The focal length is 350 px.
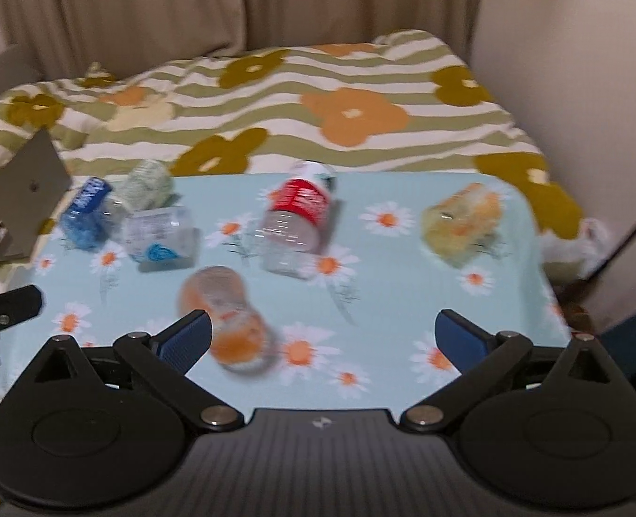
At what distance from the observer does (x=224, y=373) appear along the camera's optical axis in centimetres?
30.7

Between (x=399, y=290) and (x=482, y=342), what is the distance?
0.256m

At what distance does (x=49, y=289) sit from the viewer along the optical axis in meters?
0.371

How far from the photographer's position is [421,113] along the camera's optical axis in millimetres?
845

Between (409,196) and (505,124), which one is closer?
(409,196)

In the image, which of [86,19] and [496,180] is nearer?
[496,180]

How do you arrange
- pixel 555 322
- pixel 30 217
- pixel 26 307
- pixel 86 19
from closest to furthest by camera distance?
pixel 26 307 → pixel 555 322 → pixel 30 217 → pixel 86 19

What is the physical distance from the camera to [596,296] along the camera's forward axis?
27.00 inches

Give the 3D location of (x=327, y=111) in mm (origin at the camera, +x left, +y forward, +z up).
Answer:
(-25, 859, 384)

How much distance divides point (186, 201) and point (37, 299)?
32.1cm

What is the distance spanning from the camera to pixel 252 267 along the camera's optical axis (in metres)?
0.378

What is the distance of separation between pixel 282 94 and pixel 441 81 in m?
0.492

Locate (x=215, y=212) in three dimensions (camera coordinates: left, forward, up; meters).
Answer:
(0.131, 0.434, 0.057)

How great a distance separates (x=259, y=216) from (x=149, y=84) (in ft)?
3.361

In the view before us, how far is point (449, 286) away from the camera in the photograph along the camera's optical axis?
1.145ft

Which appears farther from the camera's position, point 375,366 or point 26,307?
point 375,366

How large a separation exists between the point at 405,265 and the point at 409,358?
10.6 cm

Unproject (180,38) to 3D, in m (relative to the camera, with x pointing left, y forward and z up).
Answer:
(0.586, 1.176, 0.911)

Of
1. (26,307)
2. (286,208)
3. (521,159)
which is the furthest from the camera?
(521,159)

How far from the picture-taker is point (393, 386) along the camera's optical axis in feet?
0.955

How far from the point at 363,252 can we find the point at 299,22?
1293 mm

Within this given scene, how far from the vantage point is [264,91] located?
928 millimetres

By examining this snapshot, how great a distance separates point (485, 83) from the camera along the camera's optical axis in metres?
1.115
